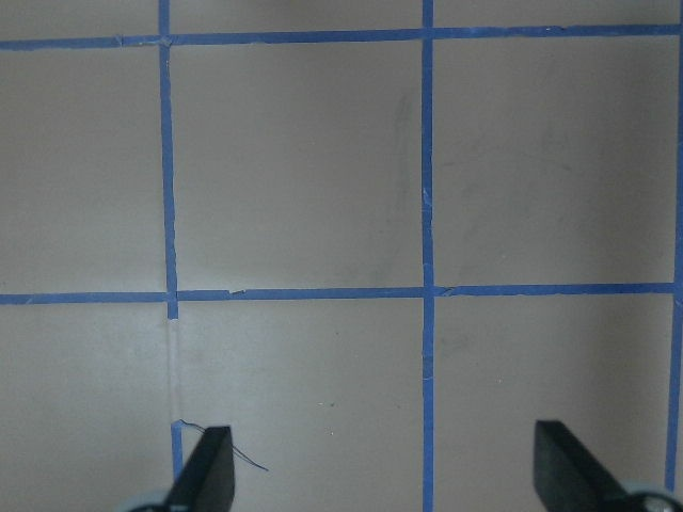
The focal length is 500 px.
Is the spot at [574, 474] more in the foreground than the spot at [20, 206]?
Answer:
Yes.
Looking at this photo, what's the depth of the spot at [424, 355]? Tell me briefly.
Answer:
About 47.6 centimeters.
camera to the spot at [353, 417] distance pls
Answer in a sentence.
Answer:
I'd estimate 48.2 centimeters.
